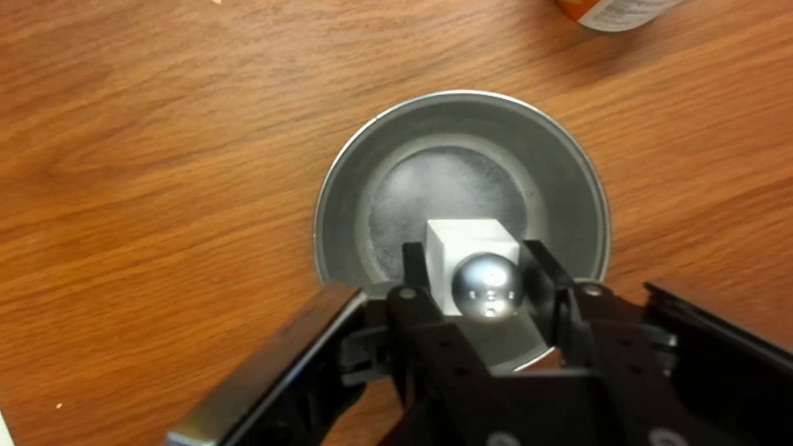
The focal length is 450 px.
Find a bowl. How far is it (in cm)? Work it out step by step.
Position in the image: (337, 247)
Edge pixels: (319, 193), (600, 182)
Size in pixels = √((600 - 319)² + (193 - 182)²) = 281 px
True size ≈ 11.0 cm
Distance from the camera = focal length × true size / size in pixels = 450 × 11.0 / 281 = 17.6 cm
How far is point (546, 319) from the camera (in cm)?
14.3
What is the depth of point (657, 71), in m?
0.220
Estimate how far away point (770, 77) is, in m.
0.219
